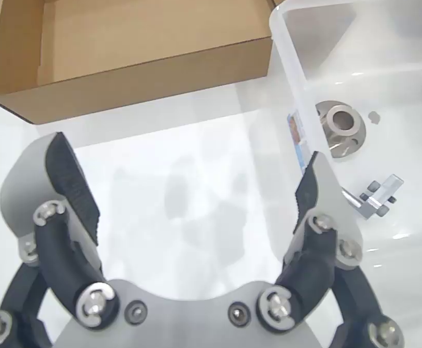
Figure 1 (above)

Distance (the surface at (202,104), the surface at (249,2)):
148 mm
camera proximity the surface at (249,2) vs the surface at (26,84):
The surface at (26,84)
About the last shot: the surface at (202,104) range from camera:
250 mm
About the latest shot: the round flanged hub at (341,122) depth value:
237 mm
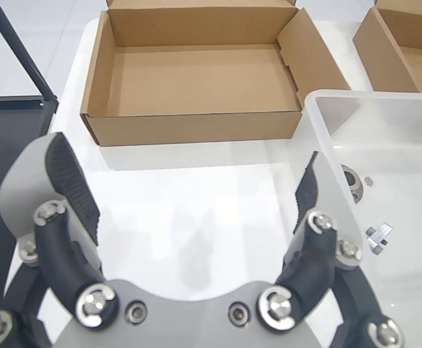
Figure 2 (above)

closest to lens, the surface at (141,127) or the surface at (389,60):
The surface at (141,127)
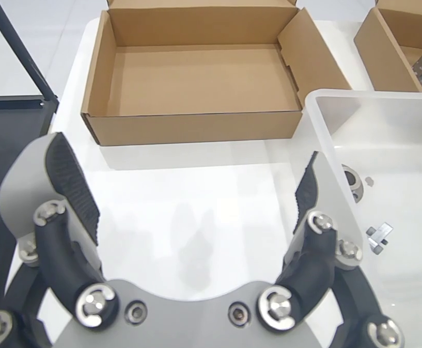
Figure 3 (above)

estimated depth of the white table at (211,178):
311 mm
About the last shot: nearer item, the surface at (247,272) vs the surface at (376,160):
The surface at (247,272)
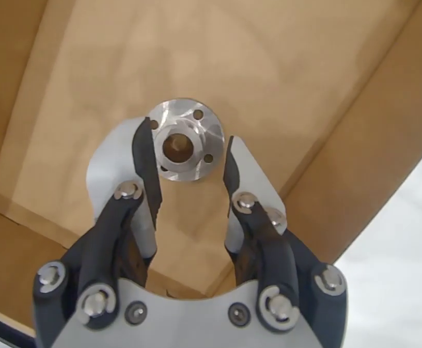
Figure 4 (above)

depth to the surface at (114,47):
137 mm
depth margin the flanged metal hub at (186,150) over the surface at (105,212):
75 mm
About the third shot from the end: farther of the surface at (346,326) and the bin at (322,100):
The bin at (322,100)
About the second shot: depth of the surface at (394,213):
327 mm
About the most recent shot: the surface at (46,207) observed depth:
174 mm
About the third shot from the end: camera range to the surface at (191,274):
265 mm
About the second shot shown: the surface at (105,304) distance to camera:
63 mm
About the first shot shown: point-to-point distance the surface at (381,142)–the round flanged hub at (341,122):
46 mm
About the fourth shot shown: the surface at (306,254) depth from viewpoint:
87 mm
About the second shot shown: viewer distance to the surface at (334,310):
271 mm
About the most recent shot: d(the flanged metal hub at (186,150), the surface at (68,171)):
87 mm
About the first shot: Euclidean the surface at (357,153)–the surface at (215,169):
133 mm
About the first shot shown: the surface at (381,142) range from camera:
248 mm
